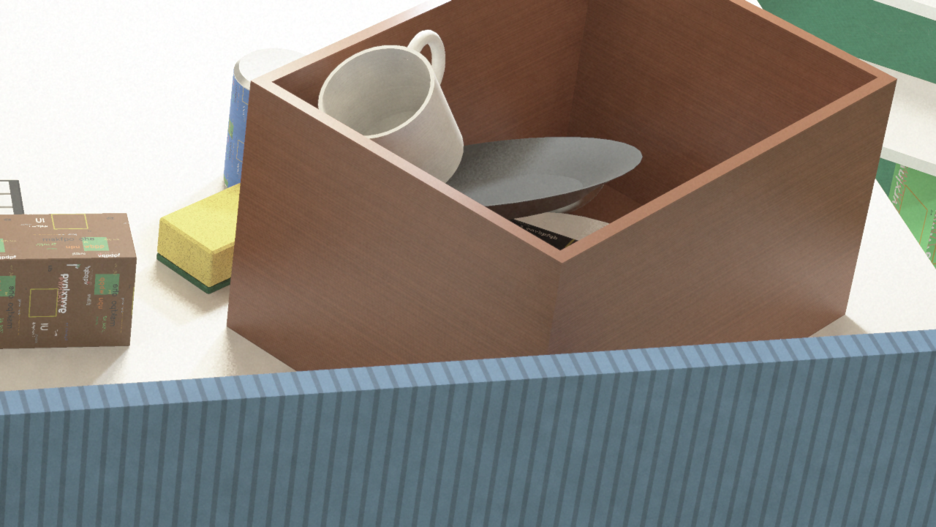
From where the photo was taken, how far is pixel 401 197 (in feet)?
7.993

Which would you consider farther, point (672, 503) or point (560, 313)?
point (560, 313)

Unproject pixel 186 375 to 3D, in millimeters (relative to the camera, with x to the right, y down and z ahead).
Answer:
(-210, 84, 2563)

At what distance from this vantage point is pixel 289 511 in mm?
1837

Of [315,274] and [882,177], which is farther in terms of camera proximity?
[882,177]

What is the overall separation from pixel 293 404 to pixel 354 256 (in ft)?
2.305

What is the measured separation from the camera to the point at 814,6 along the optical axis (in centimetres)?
482.8

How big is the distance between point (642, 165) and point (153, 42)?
17.81 inches

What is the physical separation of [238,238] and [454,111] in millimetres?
234

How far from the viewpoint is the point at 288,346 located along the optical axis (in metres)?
2.581

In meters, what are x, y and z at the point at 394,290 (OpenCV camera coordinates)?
(-0.053, 0.020, 2.477)

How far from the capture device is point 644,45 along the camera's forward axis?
2.766 m

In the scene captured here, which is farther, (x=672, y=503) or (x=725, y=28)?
(x=725, y=28)

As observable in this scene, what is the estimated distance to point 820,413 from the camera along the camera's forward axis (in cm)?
190.1

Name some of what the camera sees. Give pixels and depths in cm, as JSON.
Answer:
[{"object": "mug", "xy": [398, 103], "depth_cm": 256.3}]

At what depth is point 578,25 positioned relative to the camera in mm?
2795

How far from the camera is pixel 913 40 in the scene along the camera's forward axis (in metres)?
4.780

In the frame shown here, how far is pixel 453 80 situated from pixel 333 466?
0.900m
